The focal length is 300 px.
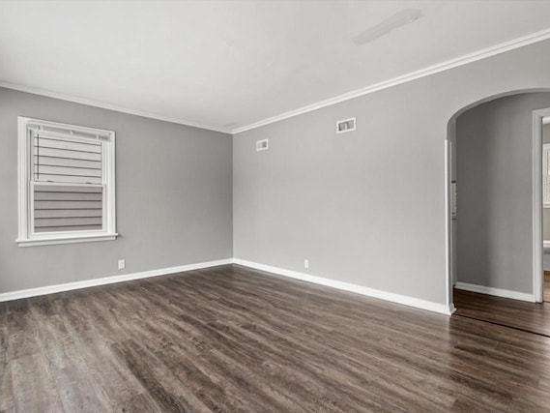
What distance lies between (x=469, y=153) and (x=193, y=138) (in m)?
4.62

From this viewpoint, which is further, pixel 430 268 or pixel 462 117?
pixel 462 117

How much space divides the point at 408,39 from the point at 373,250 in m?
2.43

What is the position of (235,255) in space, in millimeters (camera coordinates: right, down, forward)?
(-816, 1028, 6270)

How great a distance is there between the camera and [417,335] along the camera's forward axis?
2707mm

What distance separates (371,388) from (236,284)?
2937 millimetres

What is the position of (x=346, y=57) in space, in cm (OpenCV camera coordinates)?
(76, -157, 312)

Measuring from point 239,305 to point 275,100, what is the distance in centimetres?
294

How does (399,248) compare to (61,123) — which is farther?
(61,123)

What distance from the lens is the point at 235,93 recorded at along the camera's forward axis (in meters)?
4.21

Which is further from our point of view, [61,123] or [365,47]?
[61,123]

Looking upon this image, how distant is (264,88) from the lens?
4.03m

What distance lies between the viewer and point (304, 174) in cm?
483

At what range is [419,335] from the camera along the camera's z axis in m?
2.71

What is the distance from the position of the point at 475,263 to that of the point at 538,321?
46.7 inches

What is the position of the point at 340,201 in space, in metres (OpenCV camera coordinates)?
(0.96, -0.07, 4.28)

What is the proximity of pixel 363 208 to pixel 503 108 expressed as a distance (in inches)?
86.9

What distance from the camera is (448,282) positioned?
3206mm

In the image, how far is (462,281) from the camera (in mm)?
4186

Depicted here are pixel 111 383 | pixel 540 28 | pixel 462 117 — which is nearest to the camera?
pixel 111 383

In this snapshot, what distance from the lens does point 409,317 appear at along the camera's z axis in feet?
10.3

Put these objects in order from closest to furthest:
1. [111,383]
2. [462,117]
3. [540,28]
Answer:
[111,383]
[540,28]
[462,117]

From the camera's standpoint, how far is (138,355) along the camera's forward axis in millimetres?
2480
